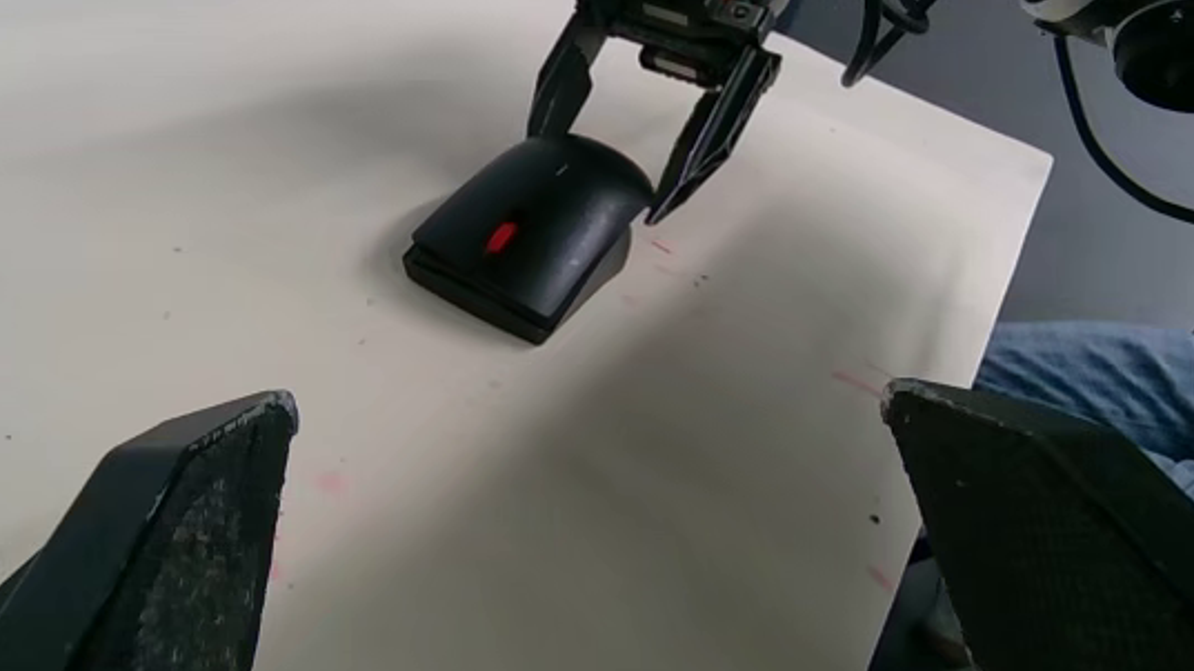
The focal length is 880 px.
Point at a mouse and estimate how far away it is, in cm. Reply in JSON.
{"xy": [532, 238], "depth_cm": 29.6}
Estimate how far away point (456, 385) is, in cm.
25.4
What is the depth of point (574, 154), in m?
0.33
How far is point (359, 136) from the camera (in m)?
0.37
